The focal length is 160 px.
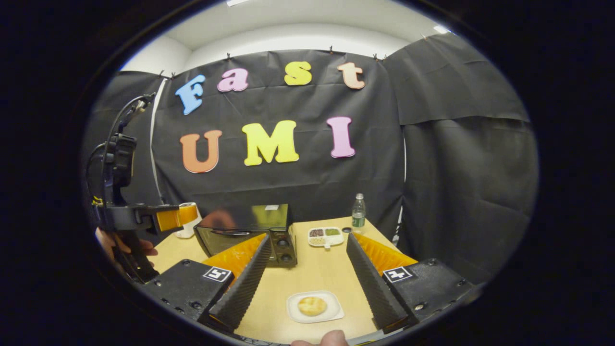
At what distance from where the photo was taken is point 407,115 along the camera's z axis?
34.62 inches

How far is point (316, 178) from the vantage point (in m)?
0.981

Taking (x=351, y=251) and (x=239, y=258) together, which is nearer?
(x=239, y=258)

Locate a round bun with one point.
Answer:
(312,305)

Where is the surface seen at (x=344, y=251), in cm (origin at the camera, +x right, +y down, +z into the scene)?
(14.2, 33.3, 52.9)

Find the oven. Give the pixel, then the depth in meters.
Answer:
[247, 233], 0.405 meters

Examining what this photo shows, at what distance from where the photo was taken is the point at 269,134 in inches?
36.81

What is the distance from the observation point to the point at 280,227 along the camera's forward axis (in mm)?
432

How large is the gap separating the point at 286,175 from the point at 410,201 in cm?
91.6

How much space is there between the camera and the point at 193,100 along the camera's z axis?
2.313 ft

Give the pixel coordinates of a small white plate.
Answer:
[334, 315]

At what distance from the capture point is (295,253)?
19.11 inches

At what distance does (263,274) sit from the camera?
1.348ft

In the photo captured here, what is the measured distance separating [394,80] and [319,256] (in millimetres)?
1478

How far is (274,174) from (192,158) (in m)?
0.576

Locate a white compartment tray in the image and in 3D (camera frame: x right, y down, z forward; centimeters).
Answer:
(326, 235), at (7.8, 29.5, 62.9)

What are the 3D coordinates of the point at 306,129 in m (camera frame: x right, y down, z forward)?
(-0.017, -0.349, 0.958)

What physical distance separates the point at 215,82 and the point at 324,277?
141.5 centimetres

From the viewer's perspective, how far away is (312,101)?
0.936 meters

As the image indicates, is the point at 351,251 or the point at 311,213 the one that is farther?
the point at 311,213

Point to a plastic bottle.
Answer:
(358, 211)

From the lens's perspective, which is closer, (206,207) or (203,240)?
(203,240)
